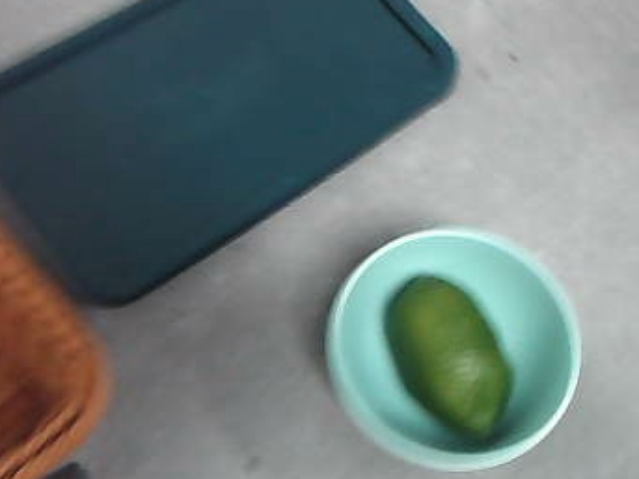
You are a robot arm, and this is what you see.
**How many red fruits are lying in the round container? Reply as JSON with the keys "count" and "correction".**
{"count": 1, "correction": "The fruit is green, not red."}

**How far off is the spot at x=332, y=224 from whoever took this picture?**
Approx. 0.488 metres

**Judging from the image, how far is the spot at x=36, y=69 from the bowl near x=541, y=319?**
Approx. 0.327 metres

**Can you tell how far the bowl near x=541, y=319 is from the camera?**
Approx. 0.420 metres

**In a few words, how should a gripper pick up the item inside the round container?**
Grip it gently around the middle.

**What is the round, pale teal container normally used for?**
It is normally used for holding or serving food.

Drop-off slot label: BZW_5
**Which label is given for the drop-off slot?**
The drop-off slot's label is BZW_5.

